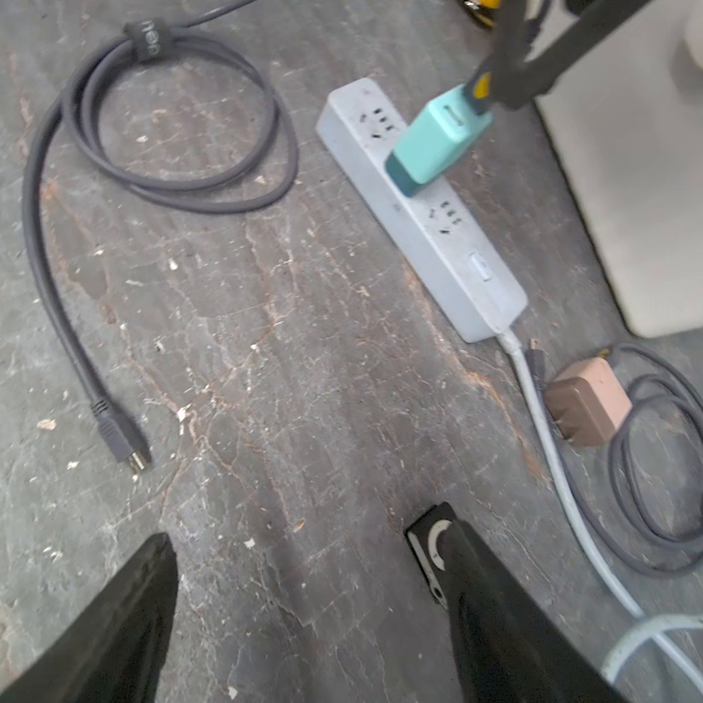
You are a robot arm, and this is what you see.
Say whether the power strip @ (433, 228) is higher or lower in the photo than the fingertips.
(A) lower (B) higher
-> B
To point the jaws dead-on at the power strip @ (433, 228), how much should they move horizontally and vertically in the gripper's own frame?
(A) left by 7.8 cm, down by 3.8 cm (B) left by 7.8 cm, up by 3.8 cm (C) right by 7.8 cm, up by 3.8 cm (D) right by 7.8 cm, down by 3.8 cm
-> C
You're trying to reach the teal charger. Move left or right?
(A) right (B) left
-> A
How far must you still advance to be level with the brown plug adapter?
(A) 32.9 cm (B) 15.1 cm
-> B
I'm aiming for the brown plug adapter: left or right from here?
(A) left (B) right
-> B
